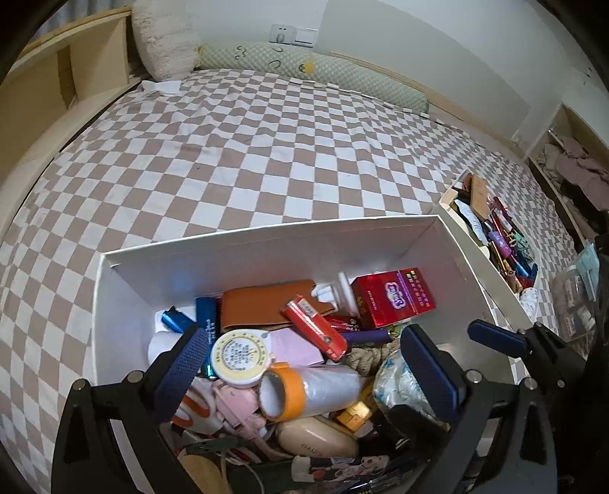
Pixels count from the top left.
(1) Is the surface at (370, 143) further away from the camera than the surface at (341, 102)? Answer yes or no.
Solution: No
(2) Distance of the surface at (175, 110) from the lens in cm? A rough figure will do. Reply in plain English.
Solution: The surface at (175, 110) lies at roughly 38 cm from the camera.
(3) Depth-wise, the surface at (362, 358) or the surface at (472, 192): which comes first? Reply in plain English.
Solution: Of the surface at (362, 358) and the surface at (472, 192), the camera is closer to the surface at (362, 358).
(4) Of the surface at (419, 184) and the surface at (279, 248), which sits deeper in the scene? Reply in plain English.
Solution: Out of the surface at (419, 184) and the surface at (279, 248), the one further from the camera is the surface at (419, 184).
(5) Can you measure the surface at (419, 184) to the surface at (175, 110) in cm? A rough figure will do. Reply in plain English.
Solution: In the real scene, the surface at (419, 184) and the surface at (175, 110) are separated by 55 cm, point to point.
